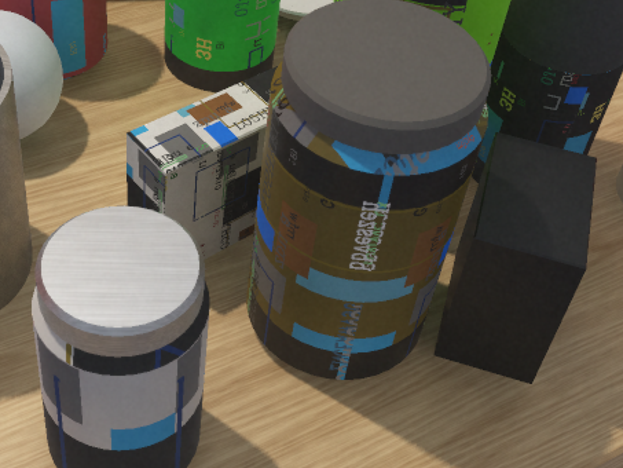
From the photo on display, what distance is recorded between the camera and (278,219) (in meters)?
0.392

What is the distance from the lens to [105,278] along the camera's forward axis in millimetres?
333

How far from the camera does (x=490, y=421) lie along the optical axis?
44.4 centimetres

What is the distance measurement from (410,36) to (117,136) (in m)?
0.213

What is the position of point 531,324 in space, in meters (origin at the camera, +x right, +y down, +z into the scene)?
(0.090, 0.037, 0.431)

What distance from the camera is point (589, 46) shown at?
46.1 centimetres

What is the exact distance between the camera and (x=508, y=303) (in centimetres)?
42.6

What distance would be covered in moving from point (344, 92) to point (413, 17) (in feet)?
0.178

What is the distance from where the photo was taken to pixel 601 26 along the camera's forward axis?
0.459 meters

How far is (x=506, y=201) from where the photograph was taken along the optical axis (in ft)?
1.377

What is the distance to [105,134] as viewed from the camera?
0.533 m

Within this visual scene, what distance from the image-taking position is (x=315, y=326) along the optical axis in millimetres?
418

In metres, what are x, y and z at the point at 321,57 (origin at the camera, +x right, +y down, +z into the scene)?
(0.003, -0.062, 0.358)

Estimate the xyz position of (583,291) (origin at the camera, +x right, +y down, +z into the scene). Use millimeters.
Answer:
(129, 27, 500)
